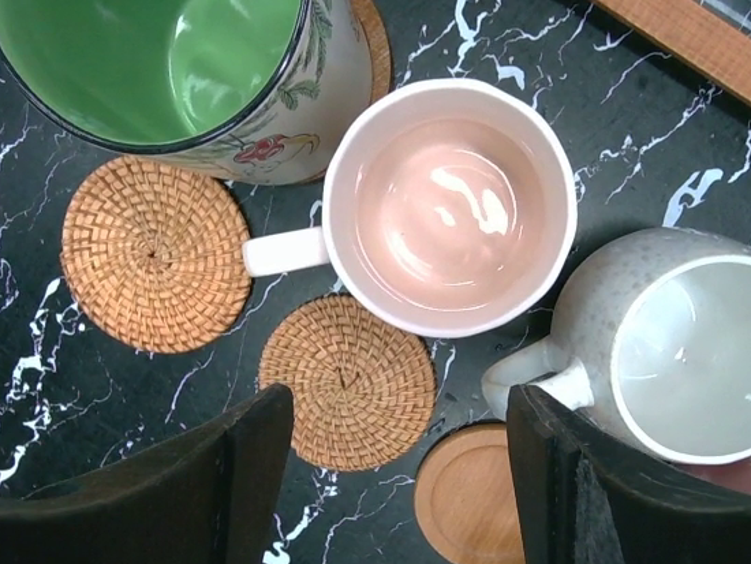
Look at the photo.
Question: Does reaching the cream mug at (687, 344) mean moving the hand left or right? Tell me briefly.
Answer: The cream mug at (687, 344)? right.

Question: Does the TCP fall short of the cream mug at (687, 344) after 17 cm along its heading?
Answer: no

